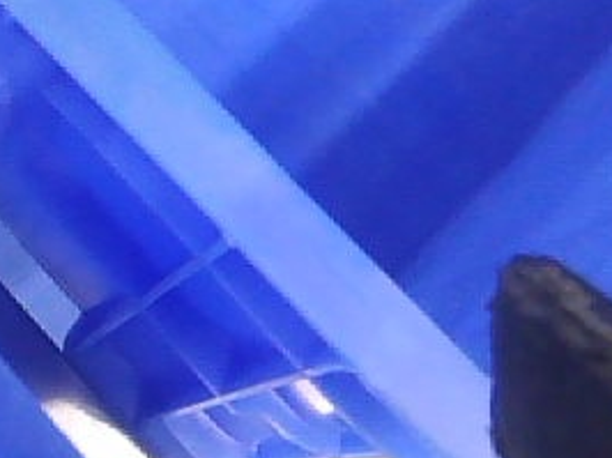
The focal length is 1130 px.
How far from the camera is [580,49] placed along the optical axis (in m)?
0.447

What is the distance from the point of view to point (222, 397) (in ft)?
0.873

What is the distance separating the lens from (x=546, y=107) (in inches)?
17.03

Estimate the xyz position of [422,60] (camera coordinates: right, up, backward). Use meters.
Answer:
(0.043, 0.062, -0.420)

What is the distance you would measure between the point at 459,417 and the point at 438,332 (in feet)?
0.045

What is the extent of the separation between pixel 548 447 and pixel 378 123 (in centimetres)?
30.4

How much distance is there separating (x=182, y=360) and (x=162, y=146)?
0.105 metres

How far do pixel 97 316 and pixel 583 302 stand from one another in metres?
0.207

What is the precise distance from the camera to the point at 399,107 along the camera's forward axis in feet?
1.349

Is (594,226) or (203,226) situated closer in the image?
(203,226)

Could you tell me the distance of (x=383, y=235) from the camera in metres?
0.395

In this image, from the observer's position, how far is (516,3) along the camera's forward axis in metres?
0.443

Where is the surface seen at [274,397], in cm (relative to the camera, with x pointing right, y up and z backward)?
(-0.7, -3.7, -26.1)

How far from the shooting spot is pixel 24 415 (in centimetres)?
17.6

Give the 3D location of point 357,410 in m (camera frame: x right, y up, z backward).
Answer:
(0.009, -0.032, -0.208)

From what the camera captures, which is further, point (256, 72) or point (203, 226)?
point (256, 72)

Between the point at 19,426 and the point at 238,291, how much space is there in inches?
2.23

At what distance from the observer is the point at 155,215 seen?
0.224m

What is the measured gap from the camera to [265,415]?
27.6 centimetres

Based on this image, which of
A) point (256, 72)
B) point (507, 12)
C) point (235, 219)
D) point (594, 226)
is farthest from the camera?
point (507, 12)

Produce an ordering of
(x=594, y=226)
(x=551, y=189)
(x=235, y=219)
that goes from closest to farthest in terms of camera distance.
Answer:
(x=235, y=219) < (x=594, y=226) < (x=551, y=189)

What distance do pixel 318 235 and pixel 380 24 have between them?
24.2cm

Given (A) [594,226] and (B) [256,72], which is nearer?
(A) [594,226]
